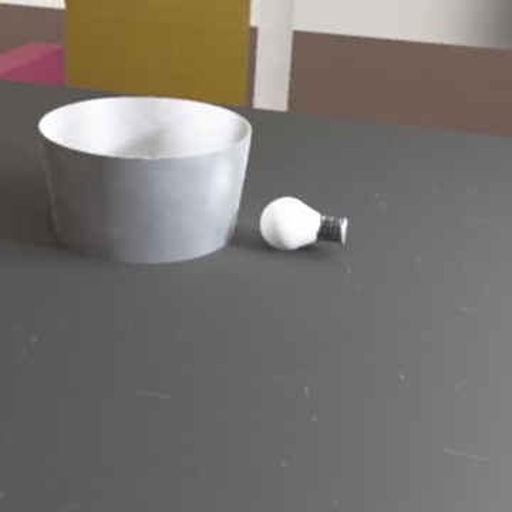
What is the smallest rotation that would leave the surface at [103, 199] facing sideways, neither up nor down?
7 degrees

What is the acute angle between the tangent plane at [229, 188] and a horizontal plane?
83 degrees

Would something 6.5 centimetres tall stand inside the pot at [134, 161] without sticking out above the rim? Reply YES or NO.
YES

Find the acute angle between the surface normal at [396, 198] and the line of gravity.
0 degrees

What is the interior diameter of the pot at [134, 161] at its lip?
20.1 centimetres

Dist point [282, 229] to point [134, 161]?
16.0 centimetres

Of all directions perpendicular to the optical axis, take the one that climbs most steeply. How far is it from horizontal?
66 degrees

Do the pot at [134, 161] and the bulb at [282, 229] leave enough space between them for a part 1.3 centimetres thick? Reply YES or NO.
YES

